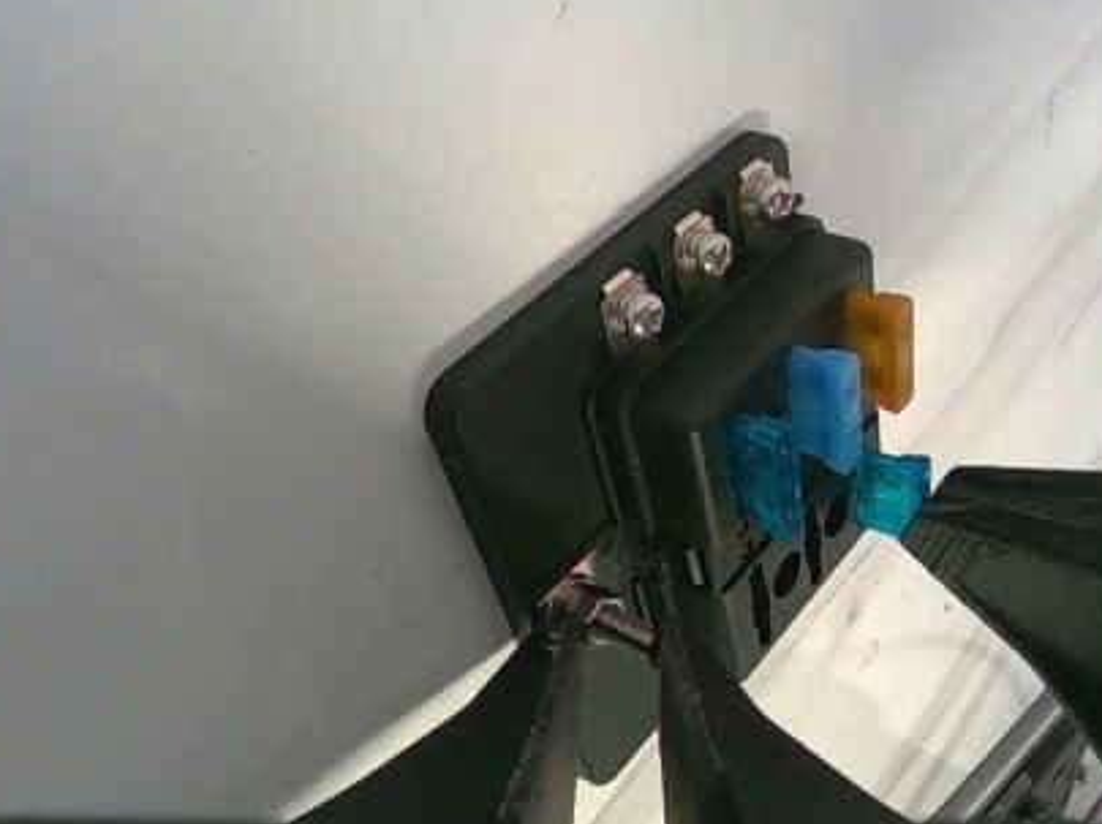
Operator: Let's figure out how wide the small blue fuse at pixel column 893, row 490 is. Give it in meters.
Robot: Roughly 0.011 meters.
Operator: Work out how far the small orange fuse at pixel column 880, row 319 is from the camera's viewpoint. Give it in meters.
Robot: 0.153 meters, roughly.
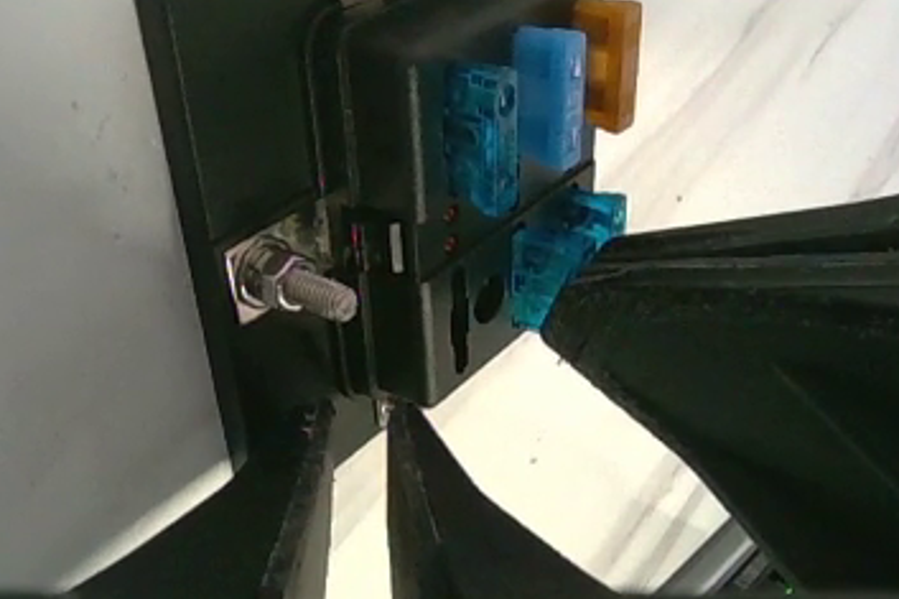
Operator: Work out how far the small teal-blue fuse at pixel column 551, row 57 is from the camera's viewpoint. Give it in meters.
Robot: 0.126 meters, roughly.
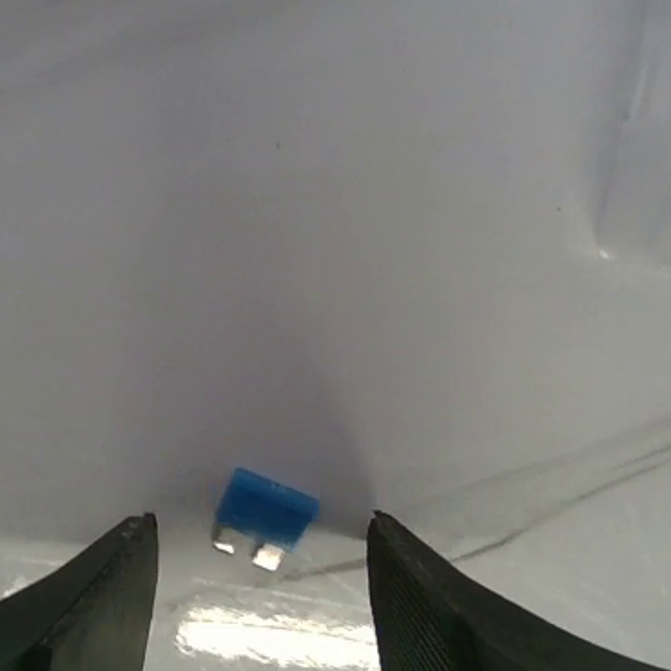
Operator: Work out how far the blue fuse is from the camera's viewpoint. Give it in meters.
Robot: 0.152 meters, roughly.
